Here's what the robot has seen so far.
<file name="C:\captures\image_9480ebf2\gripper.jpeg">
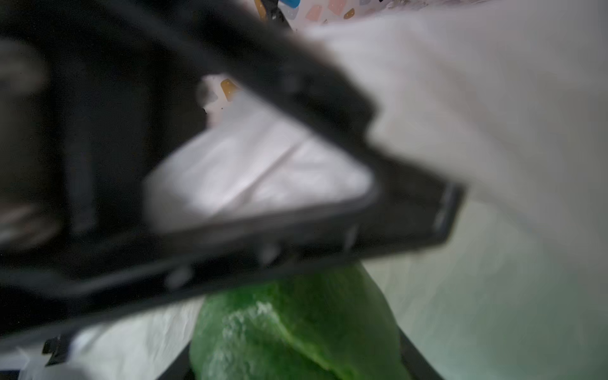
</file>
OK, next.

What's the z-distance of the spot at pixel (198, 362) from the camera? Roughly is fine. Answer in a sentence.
Measured from the camera, the spot at pixel (198, 362) is 55 mm away.
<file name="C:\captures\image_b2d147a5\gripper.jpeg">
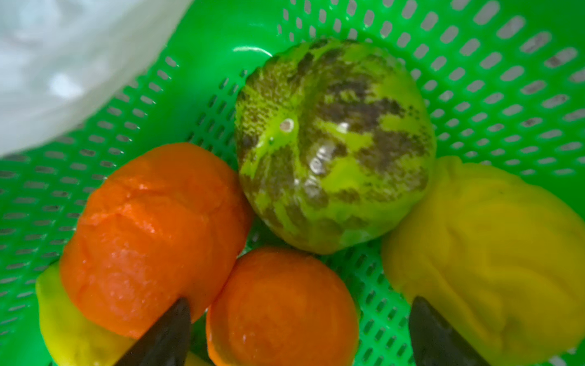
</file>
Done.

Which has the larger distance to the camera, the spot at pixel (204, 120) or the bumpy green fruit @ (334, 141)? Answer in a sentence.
Looking at the spot at pixel (204, 120) and the bumpy green fruit @ (334, 141), the one further back is the spot at pixel (204, 120).
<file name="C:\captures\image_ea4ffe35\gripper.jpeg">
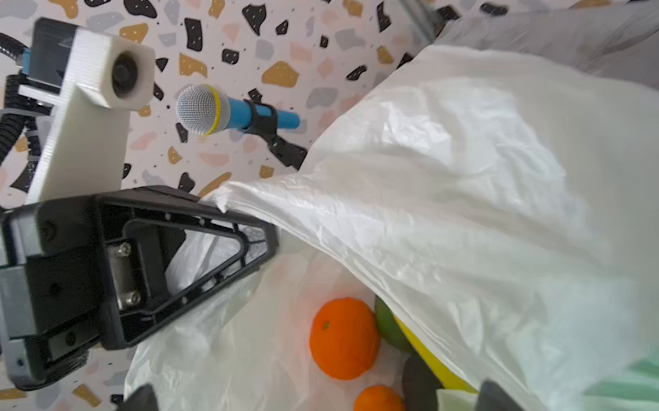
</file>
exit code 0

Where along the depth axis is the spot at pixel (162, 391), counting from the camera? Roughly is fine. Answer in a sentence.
By my estimate, the spot at pixel (162, 391) is 205 mm from the camera.
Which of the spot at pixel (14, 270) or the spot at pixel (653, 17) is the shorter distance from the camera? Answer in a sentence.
Depth-wise, of the spot at pixel (14, 270) and the spot at pixel (653, 17), the nearer is the spot at pixel (14, 270).
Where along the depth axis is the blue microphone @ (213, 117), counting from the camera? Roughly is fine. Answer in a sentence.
Along the camera's viewing axis, the blue microphone @ (213, 117) is 399 mm out.
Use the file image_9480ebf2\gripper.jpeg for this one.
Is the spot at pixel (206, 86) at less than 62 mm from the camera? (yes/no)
yes
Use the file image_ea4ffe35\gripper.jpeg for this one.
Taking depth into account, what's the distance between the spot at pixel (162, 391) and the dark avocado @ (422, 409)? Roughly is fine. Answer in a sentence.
The vector from the spot at pixel (162, 391) to the dark avocado @ (422, 409) has a length of 198 mm.
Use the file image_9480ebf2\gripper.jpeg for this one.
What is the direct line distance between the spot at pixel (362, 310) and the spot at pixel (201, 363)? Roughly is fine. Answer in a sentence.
The distance separating the spot at pixel (362, 310) and the spot at pixel (201, 363) is roughly 44 mm.
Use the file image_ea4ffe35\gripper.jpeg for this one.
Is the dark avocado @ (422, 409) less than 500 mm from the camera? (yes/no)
yes
